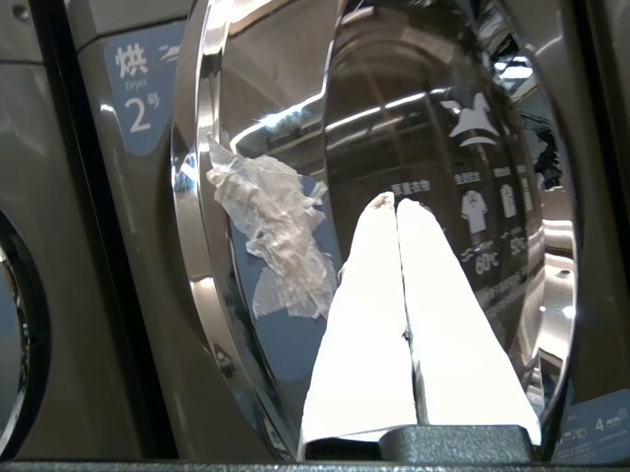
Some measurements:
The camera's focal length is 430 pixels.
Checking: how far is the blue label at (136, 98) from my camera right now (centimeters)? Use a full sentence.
Along the camera's viewing axis, the blue label at (136, 98) is 57.7cm out.
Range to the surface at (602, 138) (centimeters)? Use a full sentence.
The scene depth at the surface at (602, 138) is 56.5cm.
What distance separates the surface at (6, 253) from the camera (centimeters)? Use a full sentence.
In camera coordinates, the surface at (6, 253) has a depth of 58.5cm.
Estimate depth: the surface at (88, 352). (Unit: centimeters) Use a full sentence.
From the viewpoint of this photo, the surface at (88, 352) is 58.8cm away.
